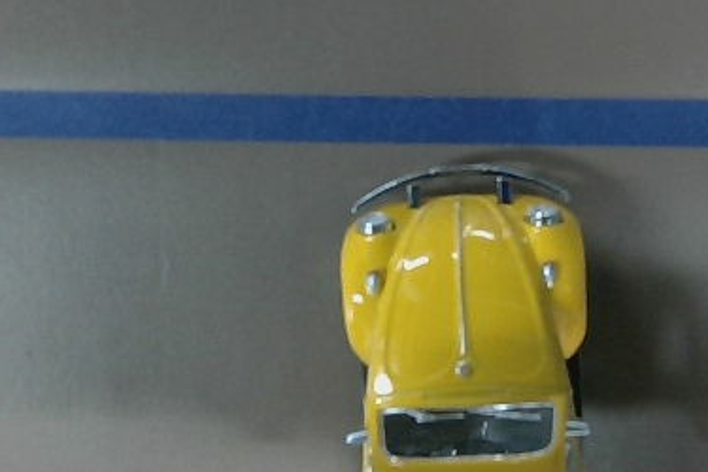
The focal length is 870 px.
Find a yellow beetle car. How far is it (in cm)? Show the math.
Pixel: (474, 469)
Opposite edges: (362, 426), (583, 418)
Size in pixels = sqrt((583 - 362)^2 + (426 - 418)^2) = 221 px
Physical size ≈ 4.1 cm
Depth = focal length * physical size / size in pixels = 870 * 4.1 / 221 = 16.1 cm
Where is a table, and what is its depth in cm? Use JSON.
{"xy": [85, 337], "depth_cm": 19.3}
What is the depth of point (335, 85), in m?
0.186
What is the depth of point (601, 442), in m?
0.194
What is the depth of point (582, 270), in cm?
17.0
